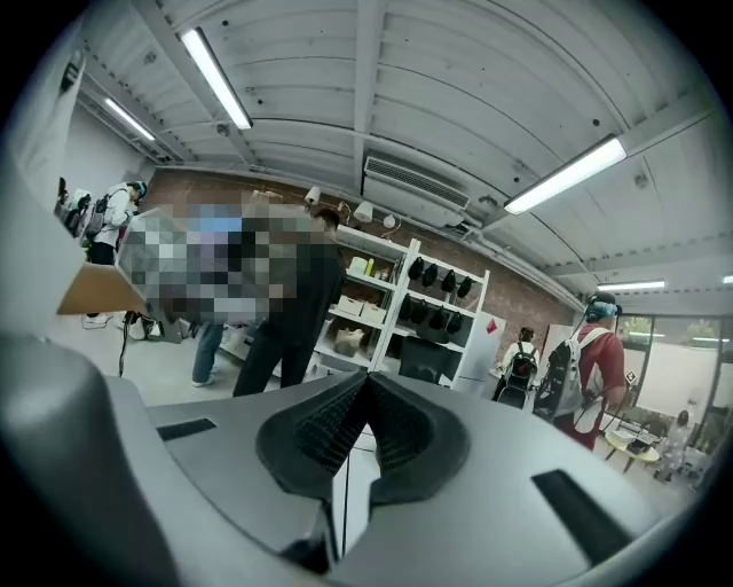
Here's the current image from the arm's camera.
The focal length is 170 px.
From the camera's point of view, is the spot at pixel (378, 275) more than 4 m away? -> No.
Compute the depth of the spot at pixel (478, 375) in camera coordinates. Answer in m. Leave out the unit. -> 1.96
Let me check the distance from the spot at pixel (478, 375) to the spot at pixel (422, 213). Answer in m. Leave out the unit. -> 2.35
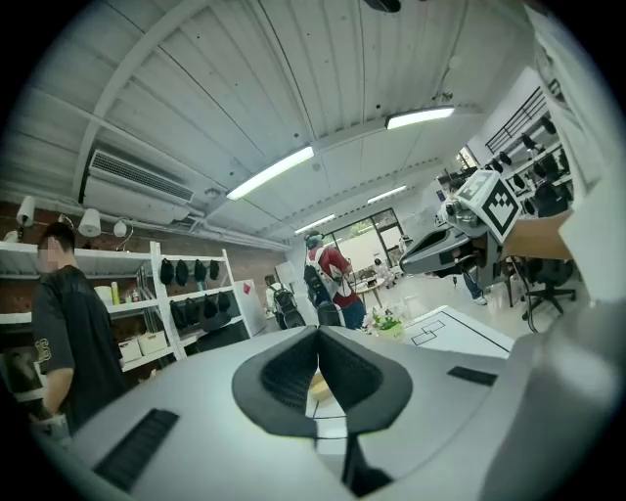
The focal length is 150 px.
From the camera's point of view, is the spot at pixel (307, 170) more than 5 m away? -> No.
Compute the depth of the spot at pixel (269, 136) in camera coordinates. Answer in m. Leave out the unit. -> 1.49
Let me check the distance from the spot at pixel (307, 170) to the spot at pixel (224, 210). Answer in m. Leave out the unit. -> 1.77
